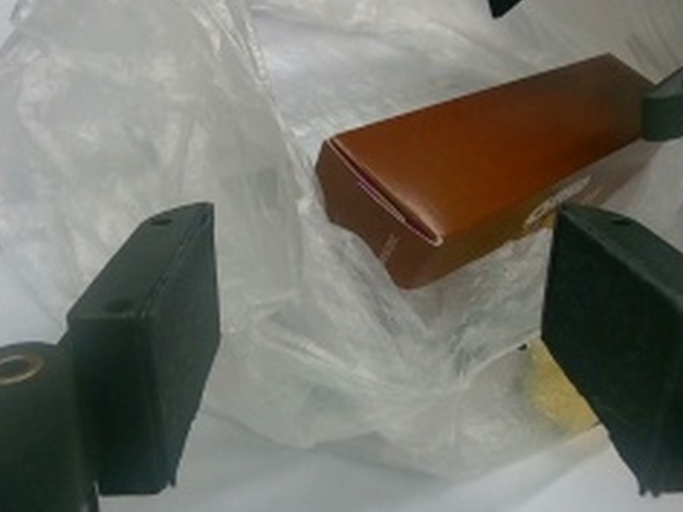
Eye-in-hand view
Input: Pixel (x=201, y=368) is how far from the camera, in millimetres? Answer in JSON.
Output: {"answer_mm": 94}
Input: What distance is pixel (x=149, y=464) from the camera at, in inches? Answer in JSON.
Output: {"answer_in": 3.1}
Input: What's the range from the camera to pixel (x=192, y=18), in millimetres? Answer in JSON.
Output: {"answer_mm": 135}
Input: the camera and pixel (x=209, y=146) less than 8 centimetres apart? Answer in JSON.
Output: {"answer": false}
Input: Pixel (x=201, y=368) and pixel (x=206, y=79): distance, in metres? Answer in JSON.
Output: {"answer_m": 0.072}
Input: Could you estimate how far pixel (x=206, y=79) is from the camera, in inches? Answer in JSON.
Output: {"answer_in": 5.4}
